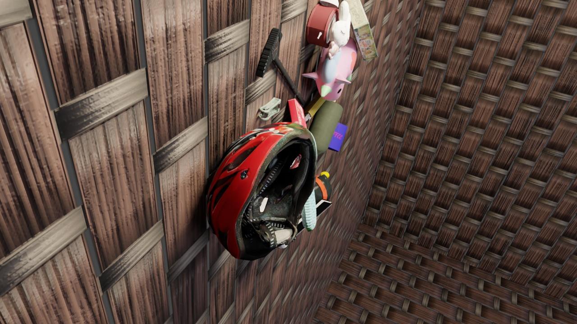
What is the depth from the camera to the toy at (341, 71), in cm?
105.9
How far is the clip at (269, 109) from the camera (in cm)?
86.3
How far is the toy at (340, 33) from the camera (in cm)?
93.9
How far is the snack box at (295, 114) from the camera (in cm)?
99.7
